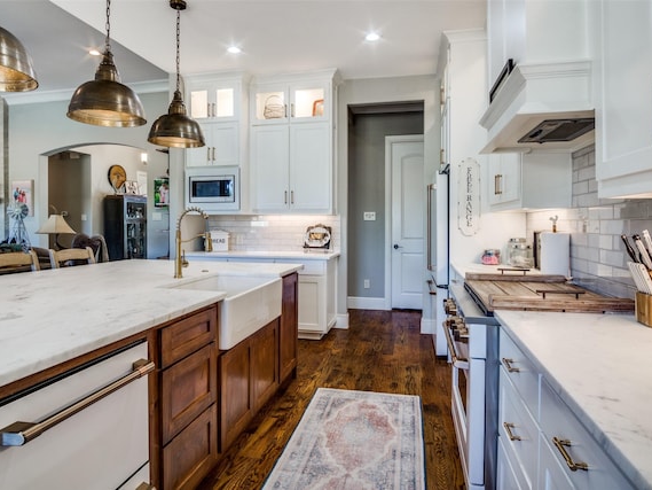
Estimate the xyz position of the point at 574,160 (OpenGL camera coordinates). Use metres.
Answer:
(1.30, 0.44, -2.08)

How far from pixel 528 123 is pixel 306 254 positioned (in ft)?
9.52

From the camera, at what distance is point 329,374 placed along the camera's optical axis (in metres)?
3.17

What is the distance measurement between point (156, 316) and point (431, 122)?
12.2 ft

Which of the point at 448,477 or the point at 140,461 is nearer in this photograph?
the point at 140,461

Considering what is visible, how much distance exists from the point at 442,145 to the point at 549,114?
7.77 feet

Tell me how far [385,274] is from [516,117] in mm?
4137

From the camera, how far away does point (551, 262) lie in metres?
2.19

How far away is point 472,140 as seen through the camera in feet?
10.6

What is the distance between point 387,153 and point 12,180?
5.44 metres

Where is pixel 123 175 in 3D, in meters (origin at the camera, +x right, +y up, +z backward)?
(-4.28, 1.48, -8.43)

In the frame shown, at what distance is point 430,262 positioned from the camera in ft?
13.1

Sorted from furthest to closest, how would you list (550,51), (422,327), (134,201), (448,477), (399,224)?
1. (134,201)
2. (399,224)
3. (422,327)
4. (448,477)
5. (550,51)

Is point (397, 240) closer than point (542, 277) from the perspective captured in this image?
No

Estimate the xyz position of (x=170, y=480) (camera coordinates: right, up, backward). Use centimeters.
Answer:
(-58, -87, -148)

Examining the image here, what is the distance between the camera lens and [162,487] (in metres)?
1.43

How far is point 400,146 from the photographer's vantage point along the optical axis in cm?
541

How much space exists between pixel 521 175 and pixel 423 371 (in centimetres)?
180

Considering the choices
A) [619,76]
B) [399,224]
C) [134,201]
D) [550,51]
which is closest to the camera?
[619,76]

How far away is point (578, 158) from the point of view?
2035 millimetres

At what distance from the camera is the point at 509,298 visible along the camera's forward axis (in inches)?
59.3

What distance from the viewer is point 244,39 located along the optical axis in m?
3.58

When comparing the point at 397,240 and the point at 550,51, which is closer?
the point at 550,51
